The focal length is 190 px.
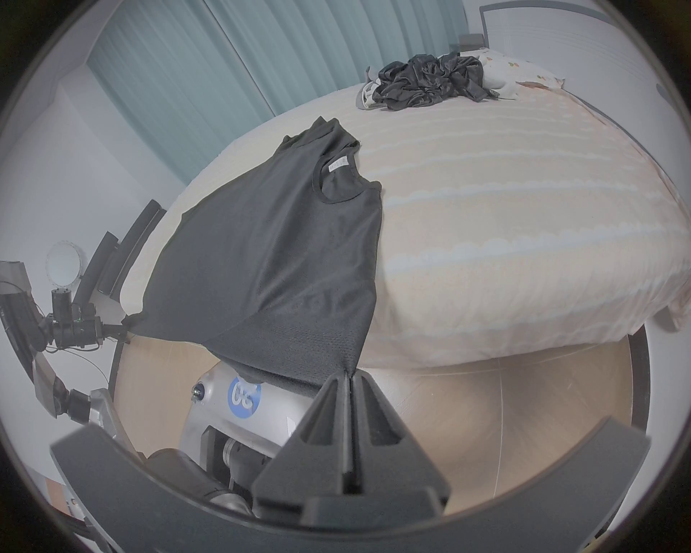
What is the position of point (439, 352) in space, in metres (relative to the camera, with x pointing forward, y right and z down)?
(0.186, 0.106, 0.085)

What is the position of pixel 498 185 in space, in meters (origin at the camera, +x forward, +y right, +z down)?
(0.156, 0.170, -0.101)

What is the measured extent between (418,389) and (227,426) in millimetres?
436

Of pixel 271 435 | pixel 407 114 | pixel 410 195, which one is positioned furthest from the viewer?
pixel 407 114

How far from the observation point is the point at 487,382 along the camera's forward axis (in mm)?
352

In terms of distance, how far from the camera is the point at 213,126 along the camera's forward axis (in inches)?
50.05

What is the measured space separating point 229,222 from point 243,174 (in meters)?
0.23

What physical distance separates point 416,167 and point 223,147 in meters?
2.25

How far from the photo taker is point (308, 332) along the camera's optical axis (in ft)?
0.47

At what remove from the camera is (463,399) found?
1.153 feet

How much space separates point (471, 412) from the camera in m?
0.33

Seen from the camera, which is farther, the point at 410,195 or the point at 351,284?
the point at 410,195

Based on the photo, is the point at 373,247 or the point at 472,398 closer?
the point at 373,247

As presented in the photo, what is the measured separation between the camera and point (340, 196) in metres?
0.23

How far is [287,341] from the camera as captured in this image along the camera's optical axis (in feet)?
0.48

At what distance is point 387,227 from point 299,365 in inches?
5.75

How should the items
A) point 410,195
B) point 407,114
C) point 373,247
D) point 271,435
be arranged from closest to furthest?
point 373,247
point 410,195
point 271,435
point 407,114

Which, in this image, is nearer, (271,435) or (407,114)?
(271,435)

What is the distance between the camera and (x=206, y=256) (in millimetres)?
286

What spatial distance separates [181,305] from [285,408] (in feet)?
0.84

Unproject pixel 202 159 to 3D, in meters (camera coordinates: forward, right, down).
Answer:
(1.578, -1.644, -1.348)

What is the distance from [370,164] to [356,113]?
0.34 metres

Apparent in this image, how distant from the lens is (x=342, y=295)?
0.15 metres
